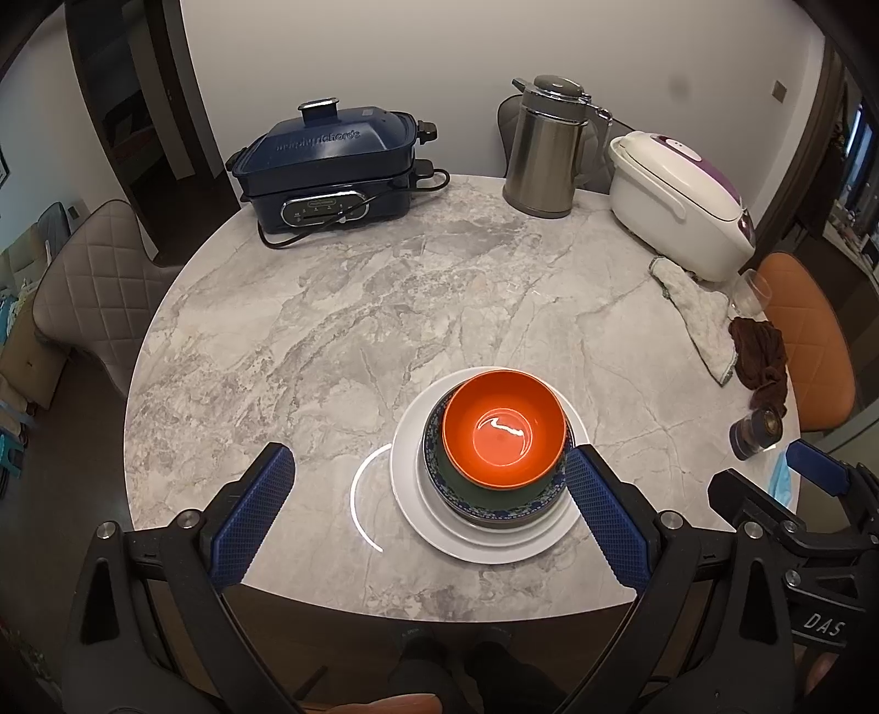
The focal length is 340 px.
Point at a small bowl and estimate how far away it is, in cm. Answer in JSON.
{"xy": [505, 427], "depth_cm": 32.8}
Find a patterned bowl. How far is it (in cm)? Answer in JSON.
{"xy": [487, 507], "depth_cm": 29.0}
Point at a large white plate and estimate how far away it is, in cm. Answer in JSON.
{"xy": [434, 522], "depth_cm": 31.1}
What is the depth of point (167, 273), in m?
0.794
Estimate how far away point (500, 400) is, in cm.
33.4
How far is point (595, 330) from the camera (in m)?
0.462
